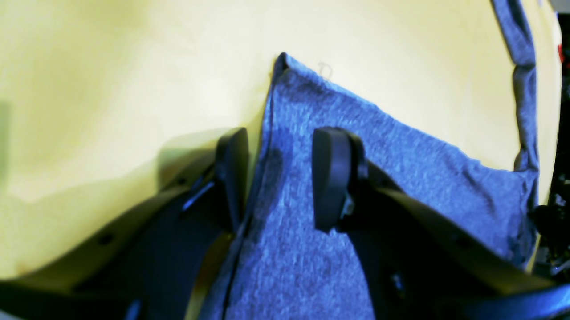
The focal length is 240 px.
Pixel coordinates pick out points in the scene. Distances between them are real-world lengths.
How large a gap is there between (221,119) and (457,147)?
26.0cm

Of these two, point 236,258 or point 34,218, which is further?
point 236,258

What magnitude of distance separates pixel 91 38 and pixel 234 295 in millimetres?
145

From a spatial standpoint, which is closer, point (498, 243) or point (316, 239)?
point (316, 239)

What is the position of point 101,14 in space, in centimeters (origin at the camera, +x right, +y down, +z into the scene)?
(-7.7, -6.0, 9.7)

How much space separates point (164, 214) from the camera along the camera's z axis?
68mm

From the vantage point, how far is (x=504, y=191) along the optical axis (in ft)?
1.181

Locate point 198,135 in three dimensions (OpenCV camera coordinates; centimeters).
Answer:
(-4.7, -1.4, 12.3)

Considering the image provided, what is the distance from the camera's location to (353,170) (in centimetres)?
8.9

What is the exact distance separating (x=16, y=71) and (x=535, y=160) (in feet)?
2.154

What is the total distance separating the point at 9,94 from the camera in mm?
87

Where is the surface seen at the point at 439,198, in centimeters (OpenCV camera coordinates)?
(16.1, 3.9, 26.0)

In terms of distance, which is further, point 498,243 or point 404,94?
point 498,243

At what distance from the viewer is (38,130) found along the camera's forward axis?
9.2 cm

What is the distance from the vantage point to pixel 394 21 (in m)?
0.194

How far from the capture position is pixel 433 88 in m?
0.240

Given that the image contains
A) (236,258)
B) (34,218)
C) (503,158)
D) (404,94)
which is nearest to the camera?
(34,218)

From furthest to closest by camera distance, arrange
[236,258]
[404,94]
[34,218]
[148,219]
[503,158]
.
1. [503,158]
2. [404,94]
3. [236,258]
4. [34,218]
5. [148,219]

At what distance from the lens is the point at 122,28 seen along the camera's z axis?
3.99 inches

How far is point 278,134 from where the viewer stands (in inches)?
5.73

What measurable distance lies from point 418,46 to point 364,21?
0.075 m

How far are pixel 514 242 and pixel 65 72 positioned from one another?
23.75 inches

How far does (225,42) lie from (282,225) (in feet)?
0.360
